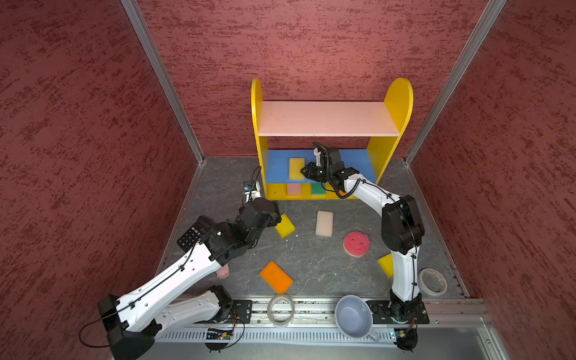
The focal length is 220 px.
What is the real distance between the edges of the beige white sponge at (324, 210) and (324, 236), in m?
0.118
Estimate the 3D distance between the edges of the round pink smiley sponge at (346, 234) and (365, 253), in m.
0.102
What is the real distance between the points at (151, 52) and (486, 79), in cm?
123.6
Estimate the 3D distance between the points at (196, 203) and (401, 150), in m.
1.135
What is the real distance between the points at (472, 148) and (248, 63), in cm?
92.8
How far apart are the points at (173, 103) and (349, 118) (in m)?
0.783
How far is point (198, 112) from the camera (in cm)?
105.1
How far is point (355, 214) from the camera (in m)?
1.014
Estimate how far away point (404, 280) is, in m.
0.616
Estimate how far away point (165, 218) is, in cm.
94.6
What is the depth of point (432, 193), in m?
1.074
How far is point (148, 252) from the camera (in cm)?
83.4
